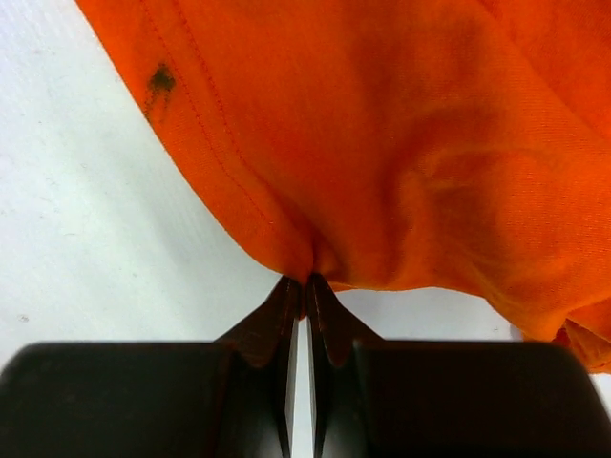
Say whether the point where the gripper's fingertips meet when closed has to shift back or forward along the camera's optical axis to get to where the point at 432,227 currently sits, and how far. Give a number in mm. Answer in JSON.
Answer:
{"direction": "back", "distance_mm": 19}

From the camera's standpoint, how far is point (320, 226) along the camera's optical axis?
13.2cm

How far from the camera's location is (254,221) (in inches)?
5.12

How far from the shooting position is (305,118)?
0.357 feet

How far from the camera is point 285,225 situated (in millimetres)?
132

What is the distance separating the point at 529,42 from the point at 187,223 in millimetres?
114

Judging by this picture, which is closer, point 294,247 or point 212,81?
point 212,81

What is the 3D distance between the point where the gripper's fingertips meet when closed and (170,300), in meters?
0.06

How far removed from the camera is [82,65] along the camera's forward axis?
9.6cm

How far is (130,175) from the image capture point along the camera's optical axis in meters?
0.12

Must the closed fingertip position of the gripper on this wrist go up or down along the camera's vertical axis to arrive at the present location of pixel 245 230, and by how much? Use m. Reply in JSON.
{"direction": "up", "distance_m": 0.020}

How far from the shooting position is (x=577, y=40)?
0.311 ft

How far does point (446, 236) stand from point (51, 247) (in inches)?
5.59

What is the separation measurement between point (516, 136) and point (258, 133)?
7.4 cm

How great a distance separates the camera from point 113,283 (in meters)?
0.15

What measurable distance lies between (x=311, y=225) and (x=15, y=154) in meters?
0.09

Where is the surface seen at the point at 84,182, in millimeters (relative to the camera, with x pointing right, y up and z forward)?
(-69, 14, 119)

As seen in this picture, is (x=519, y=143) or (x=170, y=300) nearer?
(x=519, y=143)

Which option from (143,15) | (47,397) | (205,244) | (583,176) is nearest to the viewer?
(47,397)

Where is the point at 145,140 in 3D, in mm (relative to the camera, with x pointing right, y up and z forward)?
(-46, 26, 110)

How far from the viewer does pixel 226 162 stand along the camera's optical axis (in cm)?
11.7

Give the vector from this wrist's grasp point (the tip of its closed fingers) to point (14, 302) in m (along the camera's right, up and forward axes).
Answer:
(-0.120, -0.011, 0.006)

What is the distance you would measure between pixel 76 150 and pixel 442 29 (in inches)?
4.20

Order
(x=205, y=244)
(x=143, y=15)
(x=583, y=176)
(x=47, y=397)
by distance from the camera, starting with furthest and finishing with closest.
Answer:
(x=205, y=244)
(x=583, y=176)
(x=143, y=15)
(x=47, y=397)

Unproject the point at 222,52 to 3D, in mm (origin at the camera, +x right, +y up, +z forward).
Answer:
(-20, 45, 97)

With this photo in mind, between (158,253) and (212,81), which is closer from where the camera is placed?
(212,81)

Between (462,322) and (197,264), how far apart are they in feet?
0.40
